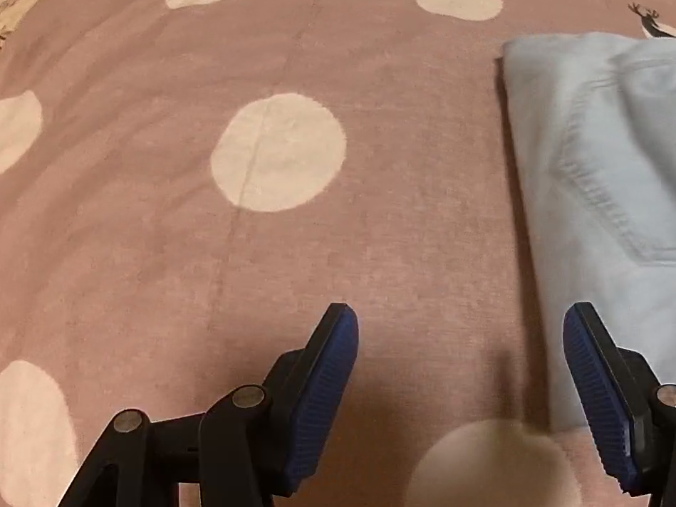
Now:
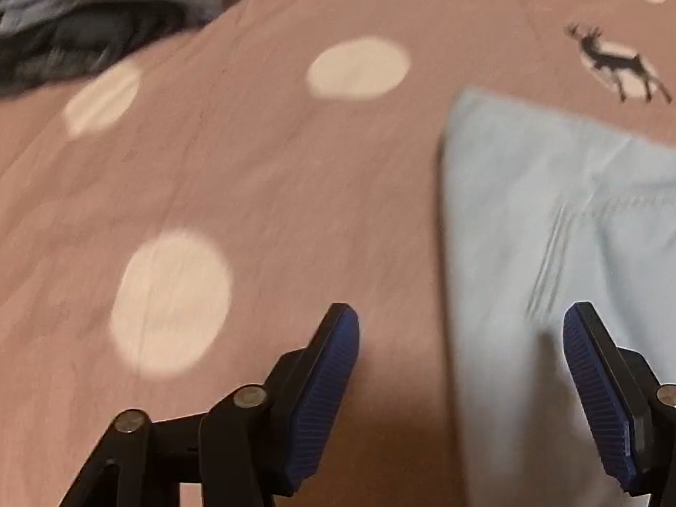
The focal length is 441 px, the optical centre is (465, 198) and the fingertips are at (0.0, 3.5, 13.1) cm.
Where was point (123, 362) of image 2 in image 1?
[223, 199]
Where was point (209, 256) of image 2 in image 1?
[326, 117]
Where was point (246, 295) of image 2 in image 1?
[362, 152]
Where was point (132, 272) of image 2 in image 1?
[240, 122]
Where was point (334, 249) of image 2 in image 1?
[446, 128]
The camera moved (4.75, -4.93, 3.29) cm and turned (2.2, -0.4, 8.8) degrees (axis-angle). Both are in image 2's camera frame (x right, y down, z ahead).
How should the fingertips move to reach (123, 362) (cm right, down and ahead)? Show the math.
Same point in image 1: (223, 199)
Lens distortion: too large to triangulate
Depth ~ 14.2 cm
Right of the camera ~ -15.3 cm
Down from the camera ~ 7.4 cm
Offset = (right, down, depth) - fingertips = (-15.3, 7.4, 14.2) - (0.0, 3.5, 13.1) = (-15.3, 3.9, 1.1) cm
If I closed now, would that point be between the fingertips? no
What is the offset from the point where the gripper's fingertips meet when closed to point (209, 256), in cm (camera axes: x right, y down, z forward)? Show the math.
Same point in image 1: (326, 117)
Lens distortion: too large to triangulate
Depth ~ 18.4 cm
Right of the camera ~ -12.2 cm
Down from the camera ~ 2.8 cm
Offset = (right, down, depth) - fingertips = (-12.2, 2.8, 18.4) - (0.0, 3.5, 13.1) = (-12.2, -0.7, 5.3) cm
If I closed now, would that point be between the fingertips? no
